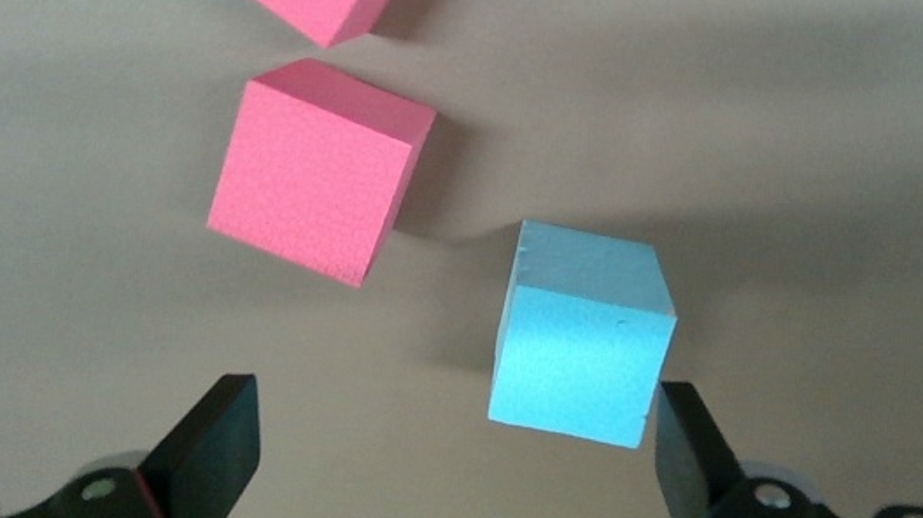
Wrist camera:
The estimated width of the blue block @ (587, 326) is 2.4 inches.
